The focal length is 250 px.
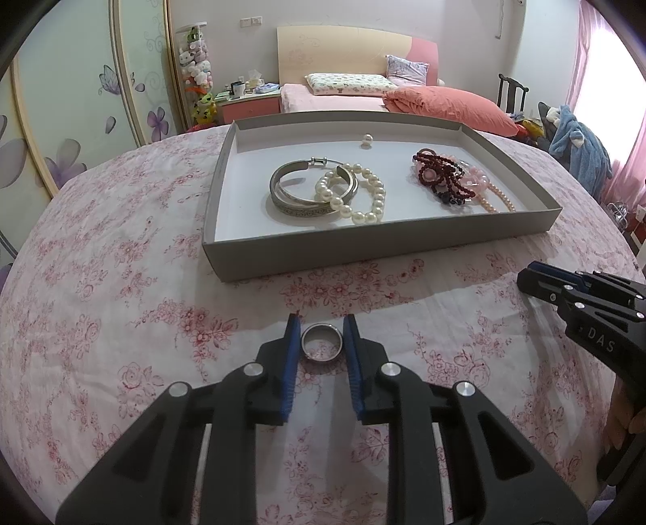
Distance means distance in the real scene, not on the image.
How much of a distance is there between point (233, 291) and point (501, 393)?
171 mm

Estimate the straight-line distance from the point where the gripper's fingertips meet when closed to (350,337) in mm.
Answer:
31

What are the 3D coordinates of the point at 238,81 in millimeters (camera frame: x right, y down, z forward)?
(-686, -1490, 1548)

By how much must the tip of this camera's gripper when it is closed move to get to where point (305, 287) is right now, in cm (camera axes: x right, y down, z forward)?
(-1.0, -2.1, 1.5)

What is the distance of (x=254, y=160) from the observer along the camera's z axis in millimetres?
239

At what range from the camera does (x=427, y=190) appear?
21.2 centimetres

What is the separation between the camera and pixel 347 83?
142.1 cm

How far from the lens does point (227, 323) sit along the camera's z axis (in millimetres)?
129

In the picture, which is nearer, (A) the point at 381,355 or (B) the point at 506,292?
(A) the point at 381,355

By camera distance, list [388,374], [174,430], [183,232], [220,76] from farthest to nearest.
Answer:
[220,76]
[183,232]
[388,374]
[174,430]

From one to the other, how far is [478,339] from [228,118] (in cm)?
201.0

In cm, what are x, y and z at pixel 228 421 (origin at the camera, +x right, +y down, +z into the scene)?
(-2.5, 4.2, 5.3)

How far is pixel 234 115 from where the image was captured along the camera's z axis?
1553 millimetres

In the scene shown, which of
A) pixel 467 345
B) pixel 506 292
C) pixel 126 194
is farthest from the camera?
pixel 126 194

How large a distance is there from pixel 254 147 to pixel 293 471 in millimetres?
294

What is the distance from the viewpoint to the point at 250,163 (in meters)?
0.235

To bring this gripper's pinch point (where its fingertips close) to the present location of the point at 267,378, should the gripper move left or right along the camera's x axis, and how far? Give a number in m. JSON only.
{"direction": "left", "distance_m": 0.018}

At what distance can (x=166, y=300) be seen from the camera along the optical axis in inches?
5.33

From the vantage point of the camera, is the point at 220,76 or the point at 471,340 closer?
the point at 471,340

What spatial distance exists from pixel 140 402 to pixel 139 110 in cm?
163.7

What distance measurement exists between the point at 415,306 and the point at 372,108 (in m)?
1.541

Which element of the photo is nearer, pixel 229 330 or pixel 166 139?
pixel 229 330

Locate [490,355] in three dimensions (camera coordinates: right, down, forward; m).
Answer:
(0.100, 0.055, 0.115)

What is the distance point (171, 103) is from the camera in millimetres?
1396

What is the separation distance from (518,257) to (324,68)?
215.7 cm

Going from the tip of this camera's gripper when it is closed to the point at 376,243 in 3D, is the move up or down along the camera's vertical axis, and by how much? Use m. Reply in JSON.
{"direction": "up", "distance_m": 0.047}

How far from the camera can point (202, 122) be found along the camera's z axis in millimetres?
1612
